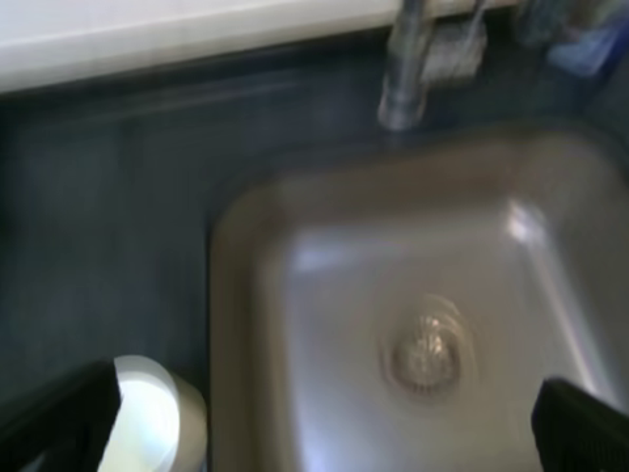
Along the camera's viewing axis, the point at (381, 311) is 38.3 centimetres out.
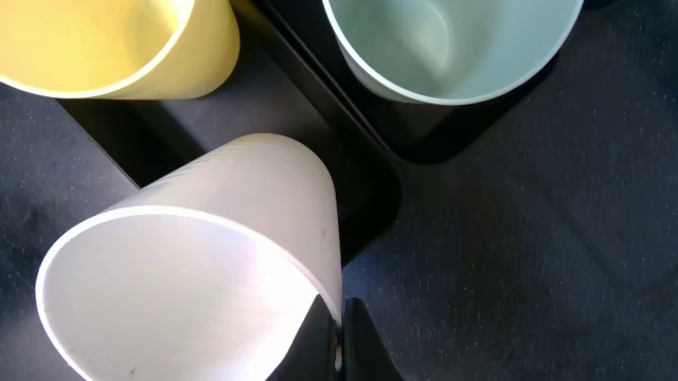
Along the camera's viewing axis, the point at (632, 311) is 20.5 centimetres out.
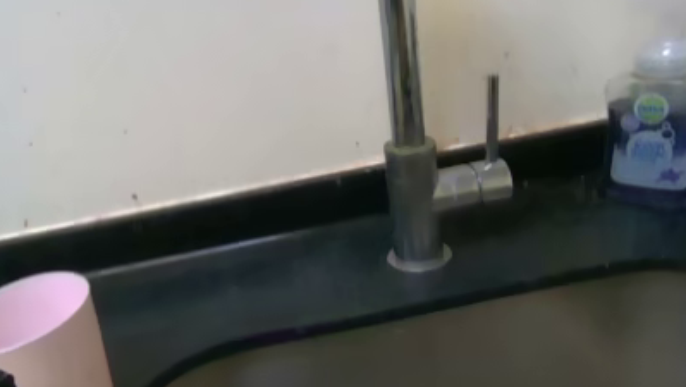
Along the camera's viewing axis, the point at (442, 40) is 48.1 centimetres out.
